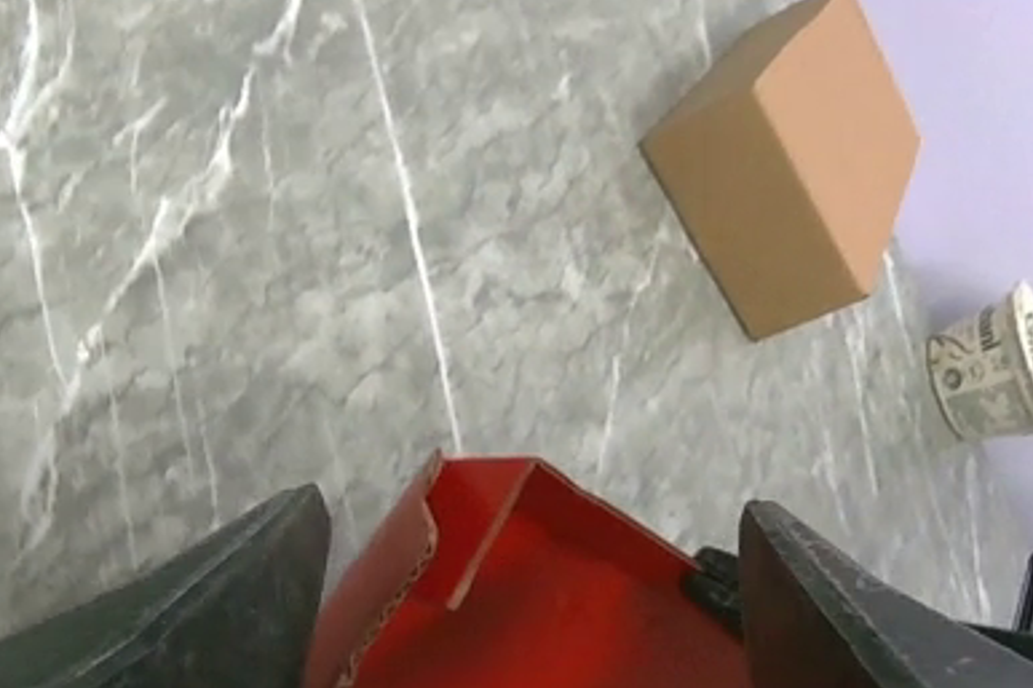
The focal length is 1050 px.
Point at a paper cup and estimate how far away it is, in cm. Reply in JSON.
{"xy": [996, 368], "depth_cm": 57.1}
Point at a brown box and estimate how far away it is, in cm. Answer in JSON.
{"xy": [782, 159], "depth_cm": 37.7}
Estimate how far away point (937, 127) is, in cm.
63.3
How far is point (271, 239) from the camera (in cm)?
24.4
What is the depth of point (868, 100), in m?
0.473
